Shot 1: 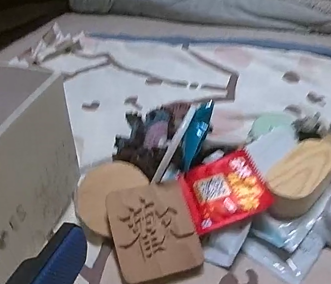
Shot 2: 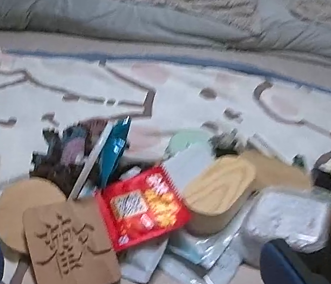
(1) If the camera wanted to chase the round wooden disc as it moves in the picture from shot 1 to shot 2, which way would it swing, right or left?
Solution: Left.
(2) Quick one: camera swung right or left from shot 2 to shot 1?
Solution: Left.
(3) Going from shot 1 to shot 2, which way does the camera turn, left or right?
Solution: Right.
